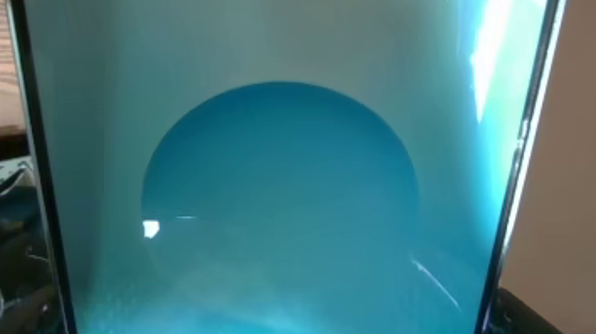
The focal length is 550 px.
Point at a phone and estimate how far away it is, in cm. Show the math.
Pixel: (286, 19)
Endpoints: (31, 144), (529, 144)
Span in the image = 529 - 31 = 498 px
Real span ≈ 7.1 cm
Depth = focal length · real span / span in the image = 550 · 7.1 / 498 = 7.8 cm
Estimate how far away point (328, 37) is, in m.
0.073
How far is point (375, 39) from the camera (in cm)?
7.3
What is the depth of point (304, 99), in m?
0.076
